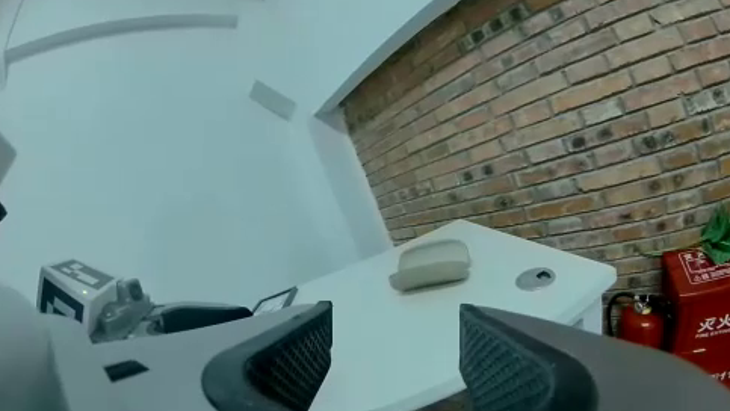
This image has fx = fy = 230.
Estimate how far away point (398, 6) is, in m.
0.61
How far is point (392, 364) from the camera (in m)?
0.28
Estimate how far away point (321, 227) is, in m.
1.06
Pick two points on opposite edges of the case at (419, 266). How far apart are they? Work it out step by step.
True size ≈ 15.7 cm
Edge pixels: (393, 272), (468, 257)
Size in the image = √((468 - 393)² + (272 - 257)²) = 76 px
